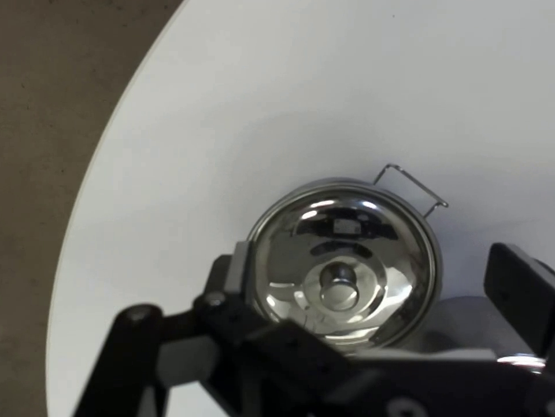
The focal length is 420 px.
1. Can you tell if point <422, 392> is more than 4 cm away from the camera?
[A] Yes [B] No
A
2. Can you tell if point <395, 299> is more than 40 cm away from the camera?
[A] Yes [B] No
B
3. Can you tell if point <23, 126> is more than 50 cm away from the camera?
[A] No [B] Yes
B
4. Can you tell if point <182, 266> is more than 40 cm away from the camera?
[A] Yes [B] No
B
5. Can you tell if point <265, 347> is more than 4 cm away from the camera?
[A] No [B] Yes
B
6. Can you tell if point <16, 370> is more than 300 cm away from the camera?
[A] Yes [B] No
B
